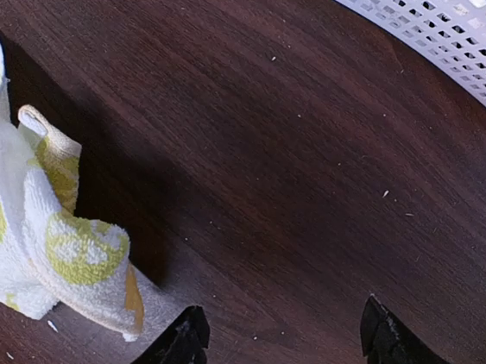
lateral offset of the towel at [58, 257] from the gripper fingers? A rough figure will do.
left: 8 centimeters
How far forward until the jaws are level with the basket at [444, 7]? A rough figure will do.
7 centimeters
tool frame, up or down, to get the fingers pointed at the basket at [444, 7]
up
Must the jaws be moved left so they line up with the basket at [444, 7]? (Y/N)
N
